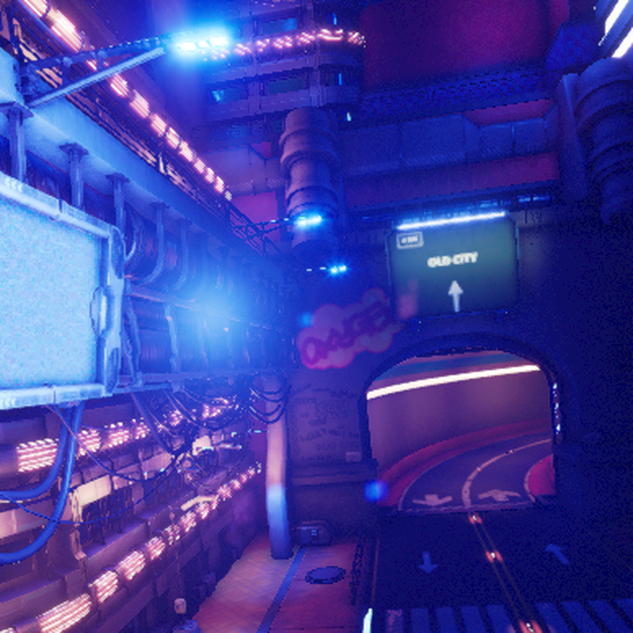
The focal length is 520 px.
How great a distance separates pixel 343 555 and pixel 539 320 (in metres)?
18.0

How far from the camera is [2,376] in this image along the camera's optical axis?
24.0 ft

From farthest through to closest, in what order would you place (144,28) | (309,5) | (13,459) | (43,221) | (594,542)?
(309,5) → (144,28) → (594,542) → (13,459) → (43,221)

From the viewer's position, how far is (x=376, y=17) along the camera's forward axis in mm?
45186

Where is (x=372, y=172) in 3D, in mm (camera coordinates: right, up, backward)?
(3683, 8962, -35145)

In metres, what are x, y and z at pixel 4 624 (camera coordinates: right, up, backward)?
(-8.21, -8.10, -12.98)

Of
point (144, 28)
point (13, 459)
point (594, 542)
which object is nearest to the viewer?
point (13, 459)

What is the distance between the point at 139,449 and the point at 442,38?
3959 cm

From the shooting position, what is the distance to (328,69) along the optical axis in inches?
1771

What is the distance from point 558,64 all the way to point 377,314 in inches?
876

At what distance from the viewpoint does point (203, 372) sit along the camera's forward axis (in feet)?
54.5

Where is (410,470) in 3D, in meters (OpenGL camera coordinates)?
(9.11, -15.06, -48.56)

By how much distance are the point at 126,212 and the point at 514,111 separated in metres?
29.5

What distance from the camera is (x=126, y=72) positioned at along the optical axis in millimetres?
28138

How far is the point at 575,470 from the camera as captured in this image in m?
30.0

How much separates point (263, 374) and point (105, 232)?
51.0 ft

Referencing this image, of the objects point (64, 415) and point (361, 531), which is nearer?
point (64, 415)

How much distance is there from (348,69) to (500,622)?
136 feet

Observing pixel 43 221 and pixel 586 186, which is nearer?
pixel 43 221

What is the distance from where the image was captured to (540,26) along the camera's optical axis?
4312 cm

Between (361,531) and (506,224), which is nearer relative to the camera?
(361,531)

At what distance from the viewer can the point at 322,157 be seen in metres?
31.0

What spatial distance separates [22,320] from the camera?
7.73 metres
